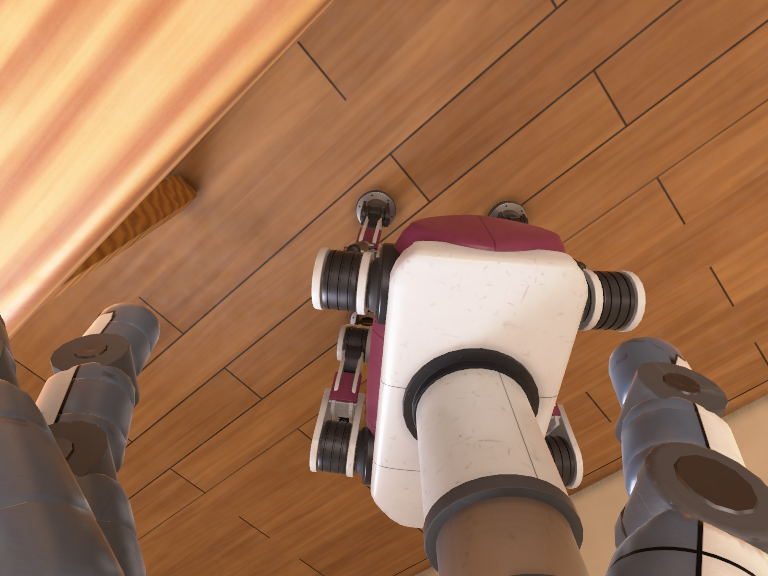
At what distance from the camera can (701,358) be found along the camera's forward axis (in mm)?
1291

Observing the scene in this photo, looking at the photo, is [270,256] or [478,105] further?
[270,256]

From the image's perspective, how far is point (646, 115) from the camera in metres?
1.01

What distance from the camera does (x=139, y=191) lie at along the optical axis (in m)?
0.38

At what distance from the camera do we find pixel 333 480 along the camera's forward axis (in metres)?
1.51

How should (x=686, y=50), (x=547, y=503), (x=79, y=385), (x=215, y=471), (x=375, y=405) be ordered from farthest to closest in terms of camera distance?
(x=215, y=471) → (x=686, y=50) → (x=375, y=405) → (x=547, y=503) → (x=79, y=385)

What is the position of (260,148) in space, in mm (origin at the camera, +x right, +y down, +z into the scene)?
(-286, -323, 1053)

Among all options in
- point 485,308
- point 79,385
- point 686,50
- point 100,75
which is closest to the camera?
point 79,385

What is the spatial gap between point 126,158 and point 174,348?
3.445ft

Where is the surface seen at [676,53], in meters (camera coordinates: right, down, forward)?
(0.618, -0.495, 0.961)

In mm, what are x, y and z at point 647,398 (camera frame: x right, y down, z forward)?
(63, 26, 109)

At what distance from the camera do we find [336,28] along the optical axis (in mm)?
947

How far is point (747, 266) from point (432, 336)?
3.396 ft

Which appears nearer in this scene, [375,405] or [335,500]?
[375,405]

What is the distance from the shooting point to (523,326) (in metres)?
0.61

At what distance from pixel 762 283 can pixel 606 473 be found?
73.5cm

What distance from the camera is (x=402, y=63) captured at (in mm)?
974

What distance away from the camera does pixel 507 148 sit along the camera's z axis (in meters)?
1.05

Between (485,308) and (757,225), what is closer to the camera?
(485,308)

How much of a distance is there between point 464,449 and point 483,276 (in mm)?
211

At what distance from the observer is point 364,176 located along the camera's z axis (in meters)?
1.08

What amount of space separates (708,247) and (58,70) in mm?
1335

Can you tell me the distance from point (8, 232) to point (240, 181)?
0.73 m
